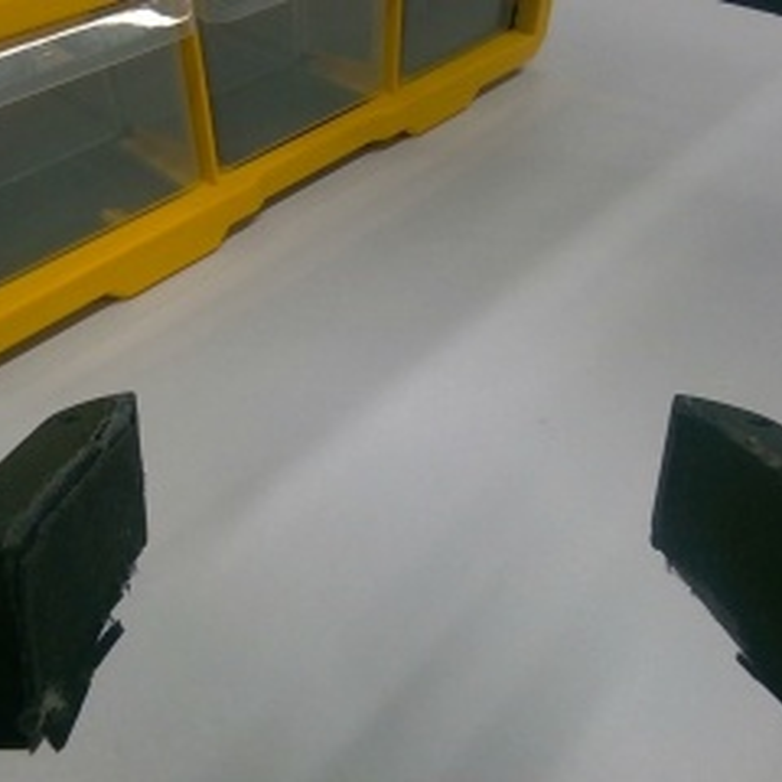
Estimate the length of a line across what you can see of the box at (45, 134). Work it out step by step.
True size ≈ 7.9 cm
Endpoints: (17, 40), (79, 243)
Size in the image = √((79 − 17)² + (243 − 40)²) = 212 px
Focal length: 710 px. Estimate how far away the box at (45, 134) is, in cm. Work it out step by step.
Distance = focal length × true size / size in the image = 710 × 7.9 / 212 = 26.5 cm
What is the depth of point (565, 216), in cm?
34.3
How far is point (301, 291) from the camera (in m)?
0.31
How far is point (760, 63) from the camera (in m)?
0.46
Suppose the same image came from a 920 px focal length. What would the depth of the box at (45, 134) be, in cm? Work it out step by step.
Distance = focal length × true size / size in the image = 920 × 7.9 / 212 = 34.3 cm
